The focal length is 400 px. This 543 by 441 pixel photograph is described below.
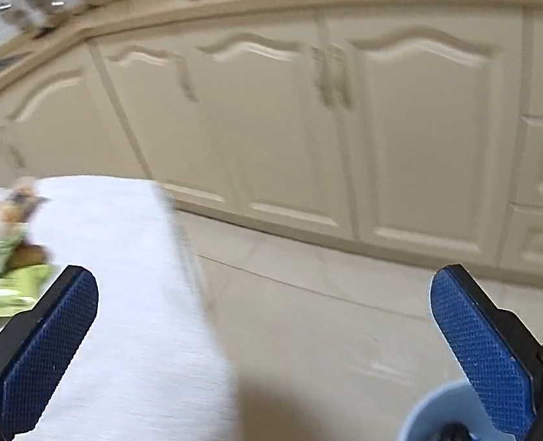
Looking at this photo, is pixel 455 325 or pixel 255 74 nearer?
pixel 455 325

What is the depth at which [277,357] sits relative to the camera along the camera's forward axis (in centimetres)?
102.6

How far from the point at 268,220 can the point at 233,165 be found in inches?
8.57

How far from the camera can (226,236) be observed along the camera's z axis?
140.3 cm

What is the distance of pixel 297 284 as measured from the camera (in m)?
1.191

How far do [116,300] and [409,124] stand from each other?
683 millimetres

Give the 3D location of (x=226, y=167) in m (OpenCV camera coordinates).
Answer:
(-0.136, -0.157, 1.198)

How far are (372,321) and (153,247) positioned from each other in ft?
2.688

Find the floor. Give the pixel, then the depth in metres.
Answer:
(336, 311), 1.089 metres

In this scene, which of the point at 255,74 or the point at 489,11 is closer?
the point at 489,11

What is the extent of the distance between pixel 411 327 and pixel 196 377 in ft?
2.853

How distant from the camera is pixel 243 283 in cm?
123.2

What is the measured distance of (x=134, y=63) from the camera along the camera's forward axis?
106.4 cm

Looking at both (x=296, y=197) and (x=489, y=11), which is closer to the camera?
(x=489, y=11)

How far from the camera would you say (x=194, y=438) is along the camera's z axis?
0.224 meters

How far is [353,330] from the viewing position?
3.395ft

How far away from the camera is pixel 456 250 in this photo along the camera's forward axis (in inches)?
38.43

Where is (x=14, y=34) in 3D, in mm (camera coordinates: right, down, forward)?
(-1076, -726, 1293)
